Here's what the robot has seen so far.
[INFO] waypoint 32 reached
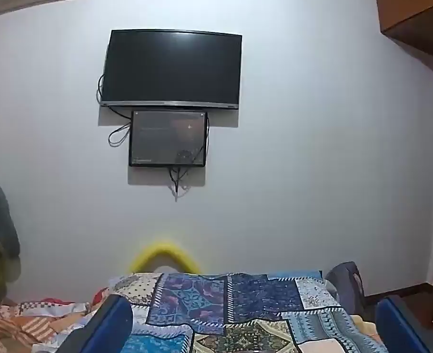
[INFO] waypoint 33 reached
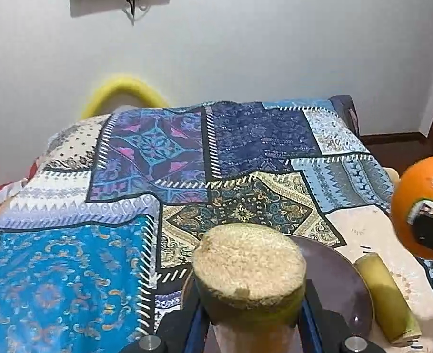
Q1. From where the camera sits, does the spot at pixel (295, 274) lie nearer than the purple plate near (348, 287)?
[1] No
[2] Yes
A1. [2]

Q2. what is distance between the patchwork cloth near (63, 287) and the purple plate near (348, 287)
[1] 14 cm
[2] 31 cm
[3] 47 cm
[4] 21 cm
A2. [2]

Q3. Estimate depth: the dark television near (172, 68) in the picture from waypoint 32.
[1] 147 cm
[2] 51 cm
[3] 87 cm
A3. [1]

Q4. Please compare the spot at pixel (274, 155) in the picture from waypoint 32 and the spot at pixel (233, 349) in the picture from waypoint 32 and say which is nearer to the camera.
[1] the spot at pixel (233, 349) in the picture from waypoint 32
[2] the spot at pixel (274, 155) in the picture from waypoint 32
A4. [1]

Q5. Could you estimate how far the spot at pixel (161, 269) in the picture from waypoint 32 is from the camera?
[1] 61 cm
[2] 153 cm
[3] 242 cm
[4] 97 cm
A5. [2]

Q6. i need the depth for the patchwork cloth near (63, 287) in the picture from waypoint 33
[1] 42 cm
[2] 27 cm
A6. [2]

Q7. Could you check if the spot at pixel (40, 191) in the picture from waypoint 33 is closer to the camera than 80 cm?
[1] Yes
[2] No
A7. [1]

